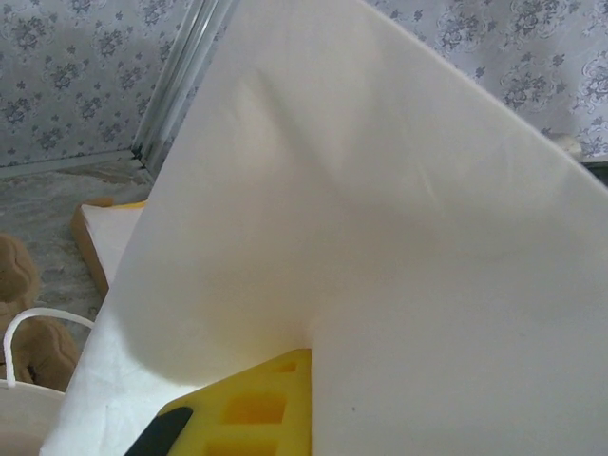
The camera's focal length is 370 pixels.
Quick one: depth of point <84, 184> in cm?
66.4
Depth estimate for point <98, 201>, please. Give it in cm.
61.1
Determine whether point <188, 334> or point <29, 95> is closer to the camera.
point <188, 334>
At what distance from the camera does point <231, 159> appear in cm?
10.5
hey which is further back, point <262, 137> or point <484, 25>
point <484, 25>
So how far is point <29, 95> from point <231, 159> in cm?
62.8
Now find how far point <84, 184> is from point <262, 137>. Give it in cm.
68.4
